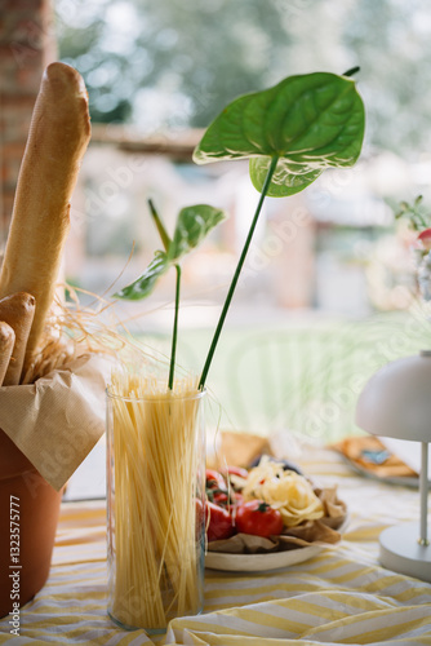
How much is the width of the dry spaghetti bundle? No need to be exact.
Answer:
Measured across, the dry spaghetti bundle comes to 0.10 meters.
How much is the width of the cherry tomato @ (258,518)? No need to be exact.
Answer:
Measured across, the cherry tomato @ (258,518) comes to 0.06 meters.
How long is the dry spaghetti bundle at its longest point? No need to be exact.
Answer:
Measured end to end, the dry spaghetti bundle is approximately 0.27 meters.
